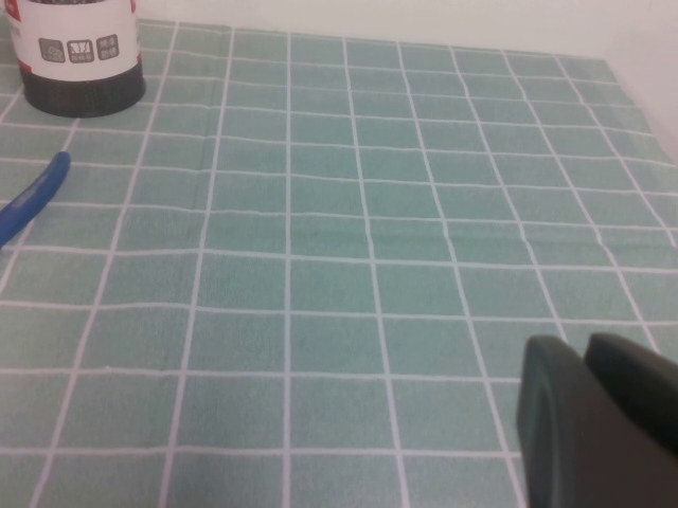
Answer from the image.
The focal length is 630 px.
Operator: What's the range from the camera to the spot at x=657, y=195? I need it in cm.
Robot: The spot at x=657, y=195 has a depth from the camera of 43.3 cm.
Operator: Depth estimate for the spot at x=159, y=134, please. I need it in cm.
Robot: The spot at x=159, y=134 is at a depth of 42.0 cm.
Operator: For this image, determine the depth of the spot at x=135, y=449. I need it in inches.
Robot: From the lens, the spot at x=135, y=449 is about 10.0 in away.
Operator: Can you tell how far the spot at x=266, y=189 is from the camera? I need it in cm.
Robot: The camera sees the spot at x=266, y=189 at a depth of 38.9 cm.
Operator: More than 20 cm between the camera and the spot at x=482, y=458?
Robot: Yes.
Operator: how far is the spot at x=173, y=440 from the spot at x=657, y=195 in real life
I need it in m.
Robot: distance from the spot at x=657, y=195 to the spot at x=173, y=440 is roughly 0.354 m
